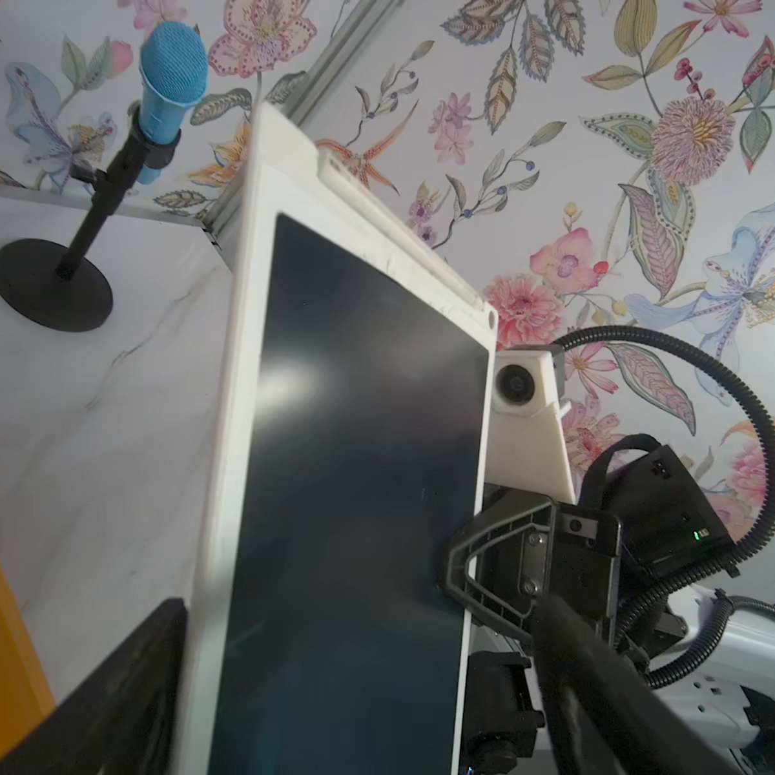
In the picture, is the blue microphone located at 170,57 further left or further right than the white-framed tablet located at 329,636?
left
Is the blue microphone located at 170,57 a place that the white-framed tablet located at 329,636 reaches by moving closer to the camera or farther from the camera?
farther
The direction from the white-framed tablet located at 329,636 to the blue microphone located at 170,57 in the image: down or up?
up
